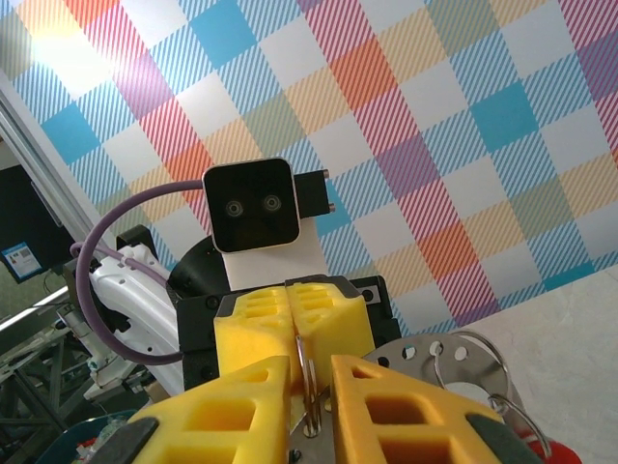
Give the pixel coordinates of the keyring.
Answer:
(435,356)

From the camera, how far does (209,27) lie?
64.0 centimetres

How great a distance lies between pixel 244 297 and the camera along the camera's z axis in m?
0.150

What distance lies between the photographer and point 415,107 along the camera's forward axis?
2.101 feet

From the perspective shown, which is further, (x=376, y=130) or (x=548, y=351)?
(x=376, y=130)

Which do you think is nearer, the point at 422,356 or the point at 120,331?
the point at 422,356

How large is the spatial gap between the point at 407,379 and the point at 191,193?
2.275 feet

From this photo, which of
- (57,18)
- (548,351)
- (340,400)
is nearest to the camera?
(340,400)

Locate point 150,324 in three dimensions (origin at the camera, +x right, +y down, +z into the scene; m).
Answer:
(-0.144, 0.085, 0.354)

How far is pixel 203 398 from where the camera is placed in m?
0.071

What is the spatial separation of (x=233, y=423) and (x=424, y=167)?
0.651 m

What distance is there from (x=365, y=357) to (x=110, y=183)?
0.741 meters

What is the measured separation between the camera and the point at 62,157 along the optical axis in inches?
28.67

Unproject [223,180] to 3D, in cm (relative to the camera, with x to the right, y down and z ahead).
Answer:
(-3.8, -2.5, 17.9)

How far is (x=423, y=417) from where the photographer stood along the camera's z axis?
69 mm

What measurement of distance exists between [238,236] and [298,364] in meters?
0.101

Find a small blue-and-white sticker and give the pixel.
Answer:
(17, 259)

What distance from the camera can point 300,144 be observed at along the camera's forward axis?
676 millimetres

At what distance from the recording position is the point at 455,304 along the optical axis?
0.729 meters
